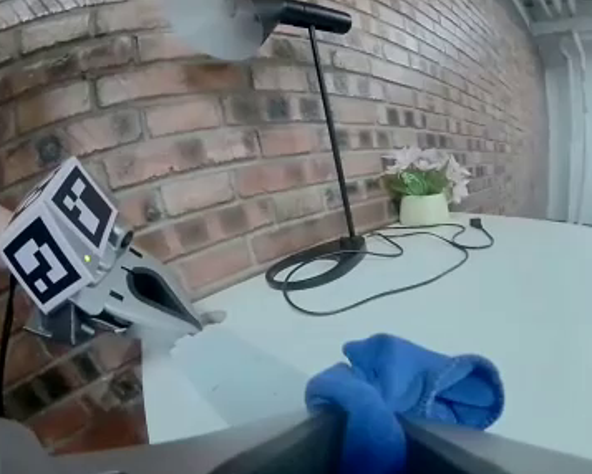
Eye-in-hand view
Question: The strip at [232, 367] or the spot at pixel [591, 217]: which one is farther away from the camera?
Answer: spot at pixel [591, 217]

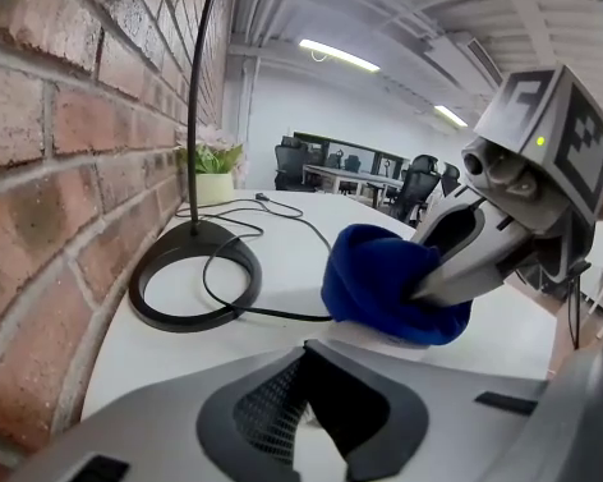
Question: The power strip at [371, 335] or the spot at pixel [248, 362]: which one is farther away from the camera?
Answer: power strip at [371, 335]

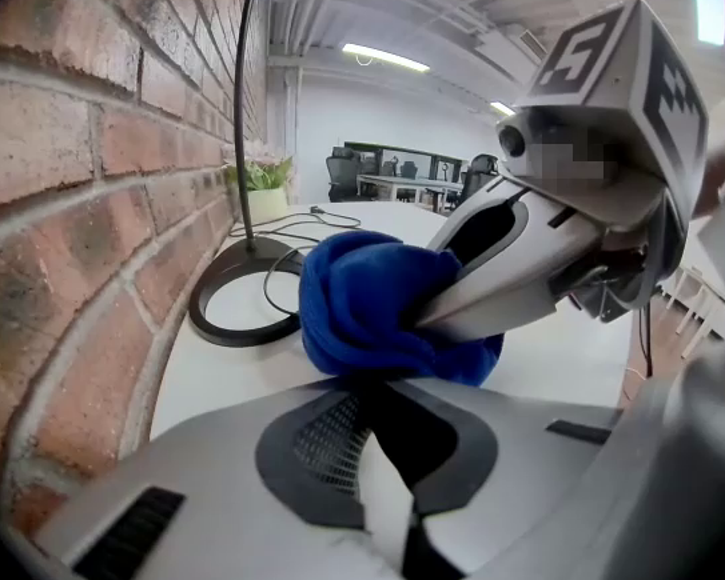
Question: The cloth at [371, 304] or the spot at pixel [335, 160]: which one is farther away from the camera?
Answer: spot at pixel [335, 160]

